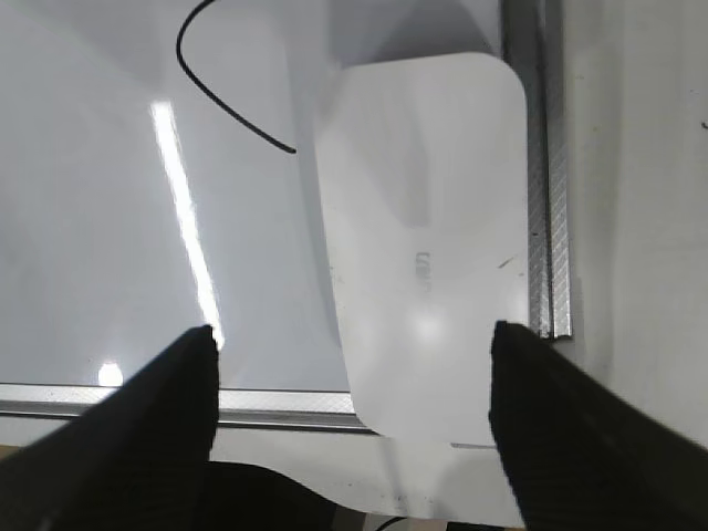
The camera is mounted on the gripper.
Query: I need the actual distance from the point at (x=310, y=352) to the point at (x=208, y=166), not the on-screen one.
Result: about 86 mm
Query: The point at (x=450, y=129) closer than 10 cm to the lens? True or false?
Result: false
